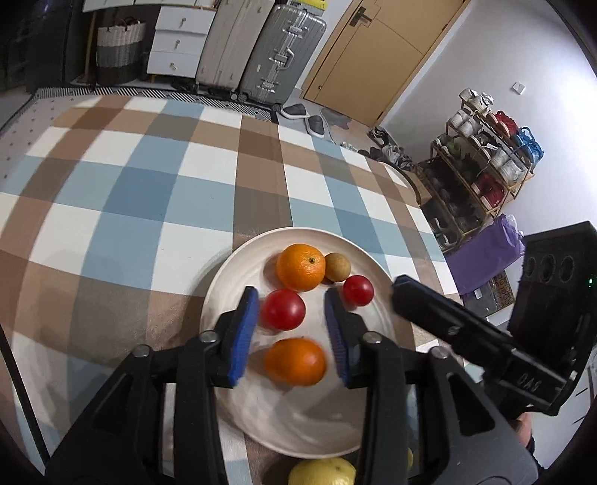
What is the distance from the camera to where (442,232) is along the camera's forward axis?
1.303m

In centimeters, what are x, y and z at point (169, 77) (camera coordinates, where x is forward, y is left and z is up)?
(110.5, 81.2, 104.2)

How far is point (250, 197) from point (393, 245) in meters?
0.212

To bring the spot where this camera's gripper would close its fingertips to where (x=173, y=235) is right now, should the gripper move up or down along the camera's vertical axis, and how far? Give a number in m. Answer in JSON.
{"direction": "up", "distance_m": 0.034}

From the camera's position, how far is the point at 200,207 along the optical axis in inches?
8.26

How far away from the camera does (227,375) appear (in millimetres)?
64

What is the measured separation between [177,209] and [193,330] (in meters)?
0.112

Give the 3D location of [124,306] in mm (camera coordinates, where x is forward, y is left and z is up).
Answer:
(129, 122, -53)

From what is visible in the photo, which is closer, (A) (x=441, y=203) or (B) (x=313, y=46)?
(B) (x=313, y=46)

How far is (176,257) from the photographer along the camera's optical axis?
17.1cm

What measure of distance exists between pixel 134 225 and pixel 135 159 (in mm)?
93

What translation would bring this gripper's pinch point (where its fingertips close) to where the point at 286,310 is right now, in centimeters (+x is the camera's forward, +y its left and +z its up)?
(2.3, 0.3, -1.8)

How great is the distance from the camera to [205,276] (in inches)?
6.84

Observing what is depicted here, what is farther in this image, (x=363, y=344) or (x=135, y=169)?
(x=135, y=169)

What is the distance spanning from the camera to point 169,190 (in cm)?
20.4

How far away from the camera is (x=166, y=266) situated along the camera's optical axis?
6.41 inches

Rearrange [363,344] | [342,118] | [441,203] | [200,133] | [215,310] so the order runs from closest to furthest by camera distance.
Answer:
[363,344] → [215,310] → [200,133] → [441,203] → [342,118]

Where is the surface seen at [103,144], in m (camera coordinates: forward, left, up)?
(0.192, 0.228, 0.108)

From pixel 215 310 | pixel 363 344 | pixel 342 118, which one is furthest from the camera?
pixel 342 118

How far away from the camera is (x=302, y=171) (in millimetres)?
317

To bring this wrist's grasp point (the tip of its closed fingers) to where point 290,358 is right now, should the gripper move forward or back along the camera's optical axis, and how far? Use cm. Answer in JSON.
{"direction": "back", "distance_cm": 1.9}

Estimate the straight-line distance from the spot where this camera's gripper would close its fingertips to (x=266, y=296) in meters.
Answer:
0.056

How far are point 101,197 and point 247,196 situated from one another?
158 mm

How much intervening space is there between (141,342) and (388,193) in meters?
0.430

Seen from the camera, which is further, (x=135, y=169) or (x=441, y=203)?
(x=441, y=203)

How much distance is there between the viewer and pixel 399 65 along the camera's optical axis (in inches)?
63.07

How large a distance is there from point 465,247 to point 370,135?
138.3 centimetres
